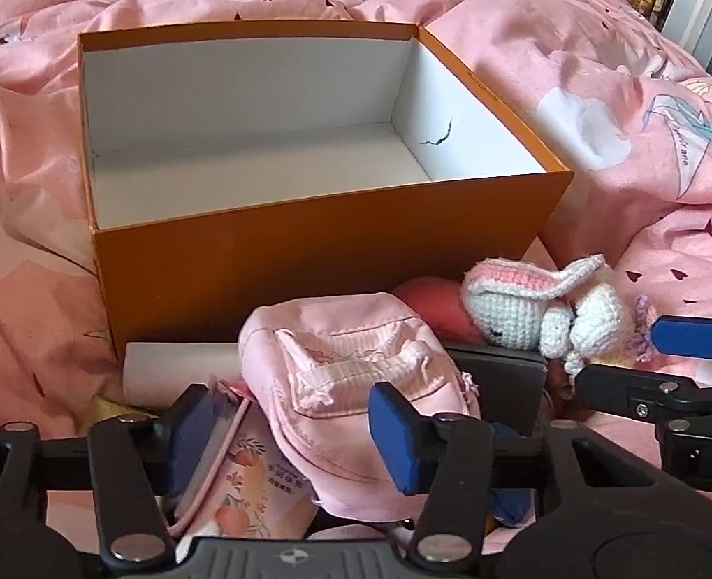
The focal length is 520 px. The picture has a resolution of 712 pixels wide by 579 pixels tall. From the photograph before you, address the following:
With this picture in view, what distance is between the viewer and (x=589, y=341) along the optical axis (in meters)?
0.26

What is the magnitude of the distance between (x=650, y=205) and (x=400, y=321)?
263 millimetres

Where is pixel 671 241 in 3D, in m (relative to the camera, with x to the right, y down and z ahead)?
(0.268, -0.037, 0.382)

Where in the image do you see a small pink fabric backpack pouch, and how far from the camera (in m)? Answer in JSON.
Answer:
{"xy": [351, 368], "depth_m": 0.208}

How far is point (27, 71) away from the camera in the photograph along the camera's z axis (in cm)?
42.1

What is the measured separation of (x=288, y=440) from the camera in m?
0.19

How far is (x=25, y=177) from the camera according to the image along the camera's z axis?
0.32 m

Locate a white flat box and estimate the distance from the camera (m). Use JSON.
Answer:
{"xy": [177, 363], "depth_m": 0.258}

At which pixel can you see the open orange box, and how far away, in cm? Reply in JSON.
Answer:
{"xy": [325, 252], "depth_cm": 27.8}

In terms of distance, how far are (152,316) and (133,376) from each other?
34 mm

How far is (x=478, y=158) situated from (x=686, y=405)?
0.30 m

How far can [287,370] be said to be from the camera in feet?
0.69

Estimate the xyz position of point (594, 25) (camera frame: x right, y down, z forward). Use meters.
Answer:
(0.317, -0.332, 0.562)

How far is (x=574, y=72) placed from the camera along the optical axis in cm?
43.7

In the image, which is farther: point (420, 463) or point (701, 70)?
point (701, 70)

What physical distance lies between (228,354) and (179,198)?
0.17 m

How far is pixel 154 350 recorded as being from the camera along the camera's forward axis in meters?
0.26

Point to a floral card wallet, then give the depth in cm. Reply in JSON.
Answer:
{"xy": [251, 493], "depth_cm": 21.4}

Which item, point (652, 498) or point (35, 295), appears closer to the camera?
point (652, 498)

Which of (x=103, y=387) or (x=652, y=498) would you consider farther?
(x=103, y=387)

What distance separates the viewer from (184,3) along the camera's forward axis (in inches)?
18.44
